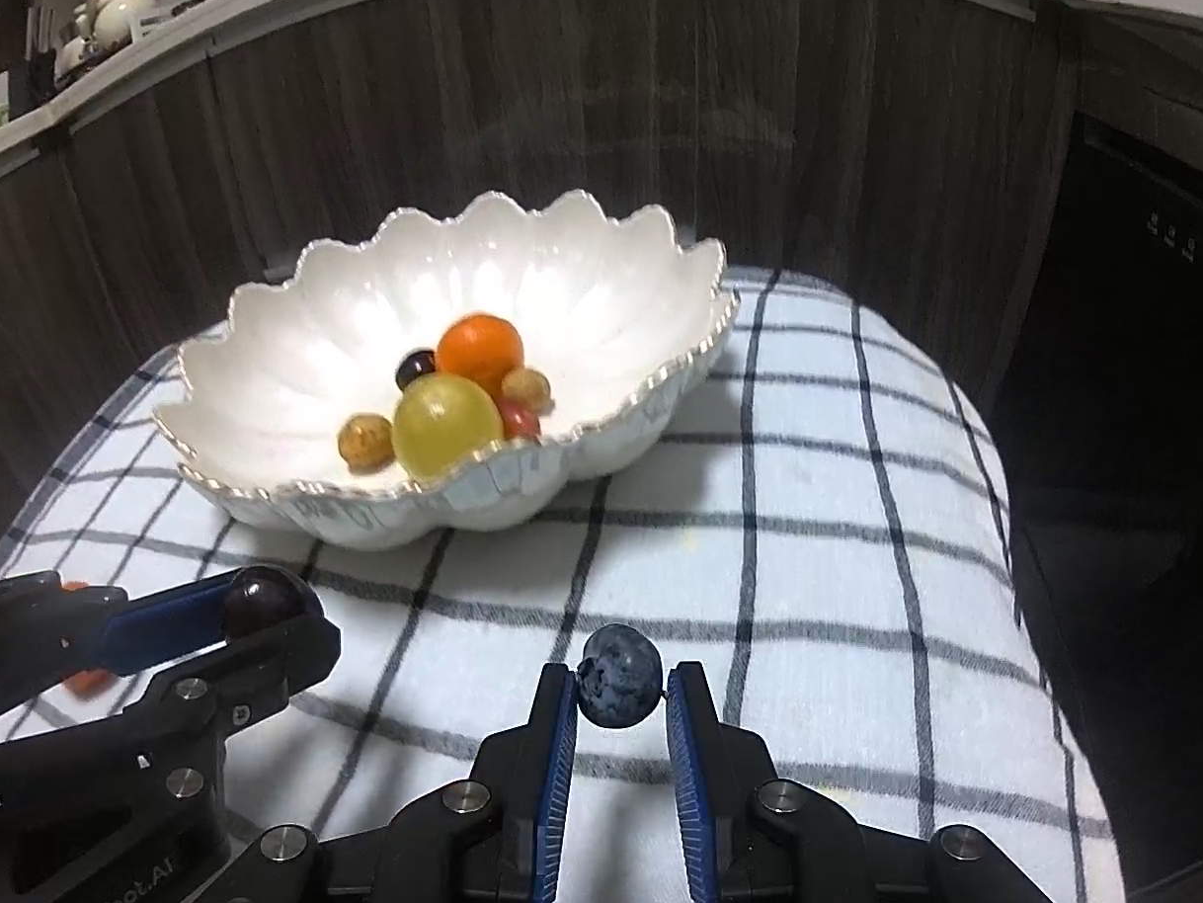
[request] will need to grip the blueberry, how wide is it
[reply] Approx. 17 millimeters.
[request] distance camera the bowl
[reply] Approx. 291 millimeters.
